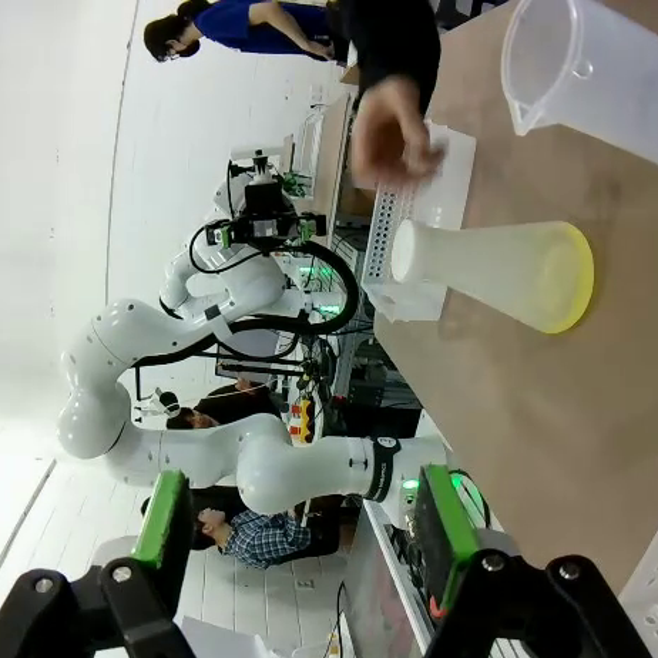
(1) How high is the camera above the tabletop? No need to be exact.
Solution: 31 cm.
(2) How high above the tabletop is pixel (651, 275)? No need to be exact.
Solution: 0 cm.
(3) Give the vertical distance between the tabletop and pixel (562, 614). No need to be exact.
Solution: 24 cm.
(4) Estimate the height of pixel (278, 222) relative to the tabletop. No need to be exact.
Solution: 26 cm.
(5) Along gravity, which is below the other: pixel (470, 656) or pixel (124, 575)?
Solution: Pixel (470, 656).
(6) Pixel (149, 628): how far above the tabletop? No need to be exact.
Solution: 32 cm.
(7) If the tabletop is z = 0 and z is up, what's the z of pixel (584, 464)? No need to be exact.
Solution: 0 cm.
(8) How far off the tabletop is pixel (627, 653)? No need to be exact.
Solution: 23 cm.
